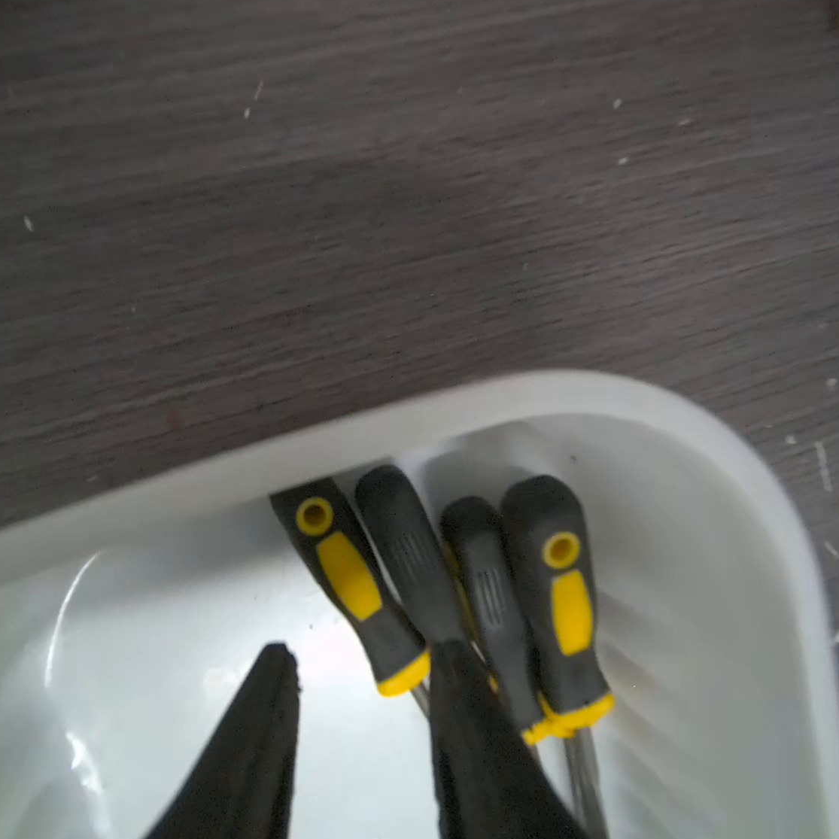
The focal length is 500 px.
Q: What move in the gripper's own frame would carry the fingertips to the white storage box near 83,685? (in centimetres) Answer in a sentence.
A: In the end effector's own frame, reaching the white storage box near 83,685 takes a move of 6.2 cm to the left, 2.0 cm down and 1.1 cm forward.
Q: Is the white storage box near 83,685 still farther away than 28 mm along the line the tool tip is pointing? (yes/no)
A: no
